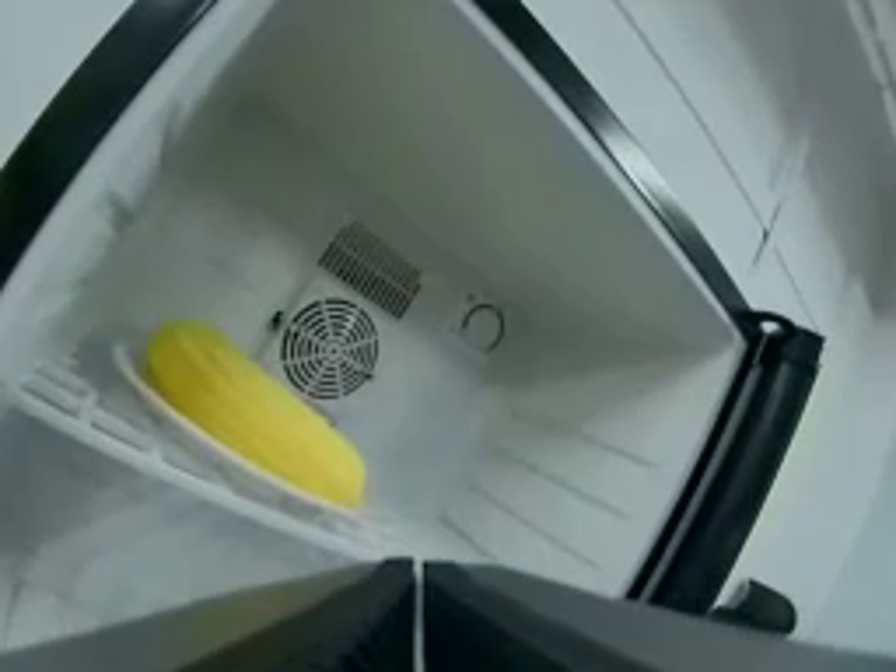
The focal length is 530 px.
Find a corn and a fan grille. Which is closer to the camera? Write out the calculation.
Corn: pixel (197, 369), depth ≈ 27.6 cm
Fan grille: pixel (330, 344), depth ≈ 40.4 cm
Depths: 27.6 < 40.4
Answer: corn
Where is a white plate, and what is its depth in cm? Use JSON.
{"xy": [197, 439], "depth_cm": 22.4}
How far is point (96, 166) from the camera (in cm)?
15.4
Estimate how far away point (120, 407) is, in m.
0.238
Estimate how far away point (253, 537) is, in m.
0.401
